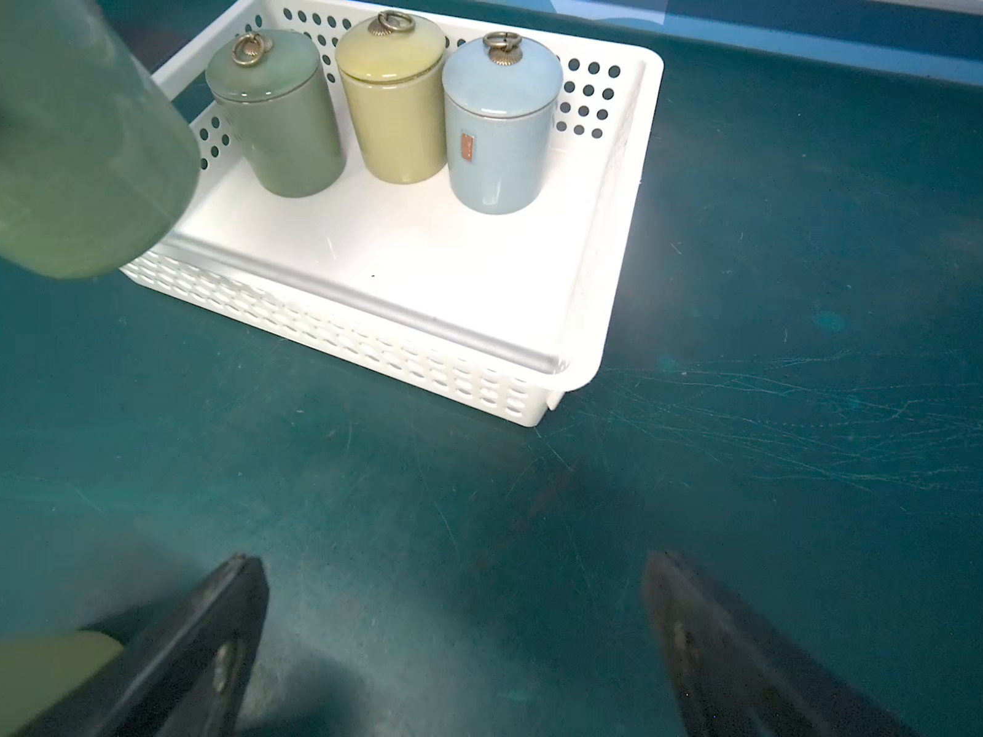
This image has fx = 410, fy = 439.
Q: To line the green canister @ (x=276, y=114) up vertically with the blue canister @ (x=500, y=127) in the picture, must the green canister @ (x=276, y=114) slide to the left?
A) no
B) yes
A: A) no
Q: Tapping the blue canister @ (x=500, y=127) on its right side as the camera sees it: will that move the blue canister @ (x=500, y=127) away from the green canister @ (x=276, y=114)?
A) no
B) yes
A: A) no
